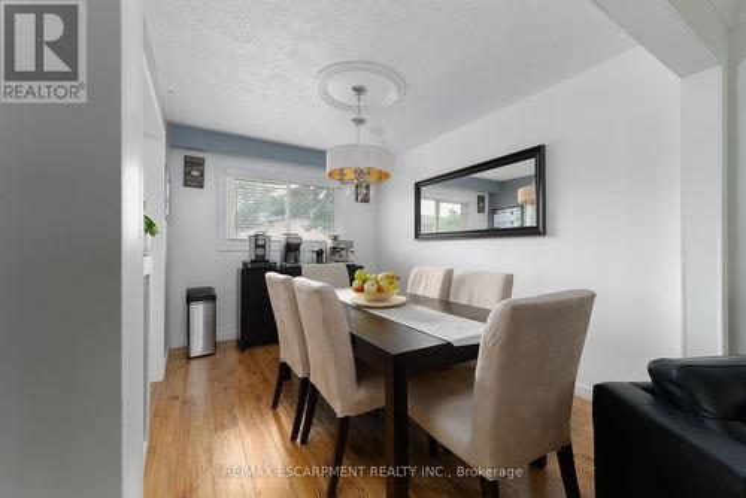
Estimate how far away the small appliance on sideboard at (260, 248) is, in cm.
338.9
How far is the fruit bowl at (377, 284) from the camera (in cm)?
196.5
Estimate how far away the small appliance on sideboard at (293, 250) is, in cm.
356.2
